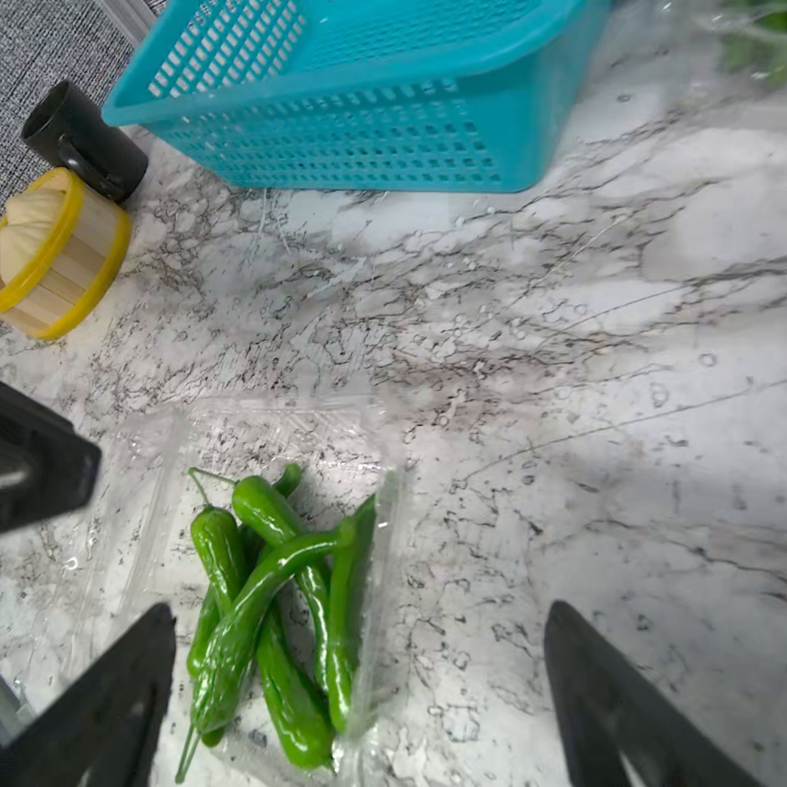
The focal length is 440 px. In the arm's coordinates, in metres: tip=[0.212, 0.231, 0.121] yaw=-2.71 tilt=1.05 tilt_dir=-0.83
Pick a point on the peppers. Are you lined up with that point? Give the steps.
Peppers: at (246, 627)
Spot straight below the gripper: (488, 640)
Error right in the picture ~ -0.097 m
Error up in the picture ~ 0.004 m
Picture right, in the arm's axes = (cos(yaw), sin(yaw)) = (cos(-2.71), sin(-2.71)) = (-0.908, -0.418)
Picture up, in the arm's axes = (-sin(yaw), cos(yaw)) = (0.418, -0.908)
Move = error right * picture right + error up * picture up = -0.097 * (-0.908, -0.418) + 0.004 * (0.418, -0.908) = (0.090, 0.037) m
Goal = tip + move = (0.212, 0.231) + (0.090, 0.037) = (0.302, 0.268) m
Distance to move = sqrt(0.090**2 + 0.037**2) = 0.097 m
Lined up (within 0.02 m)? 0.097 >= 0.02, so no
